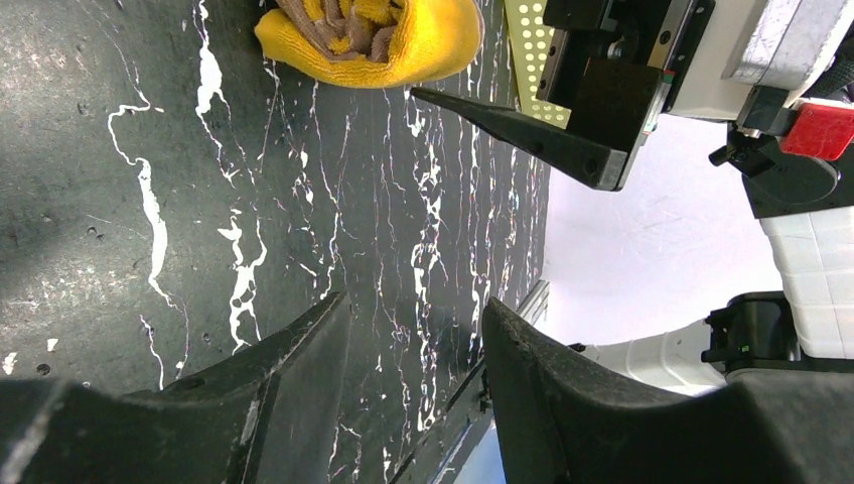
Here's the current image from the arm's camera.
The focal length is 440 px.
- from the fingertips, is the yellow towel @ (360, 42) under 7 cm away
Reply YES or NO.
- NO
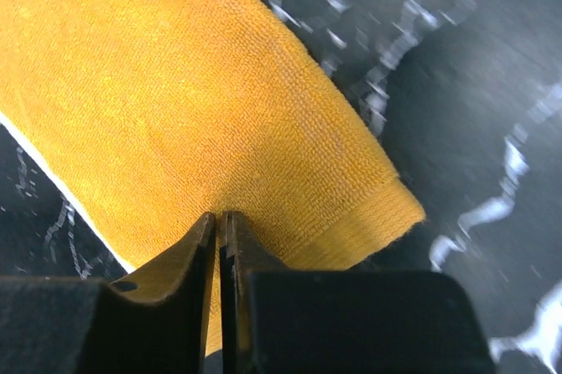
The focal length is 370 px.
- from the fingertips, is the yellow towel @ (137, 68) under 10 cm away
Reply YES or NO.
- YES
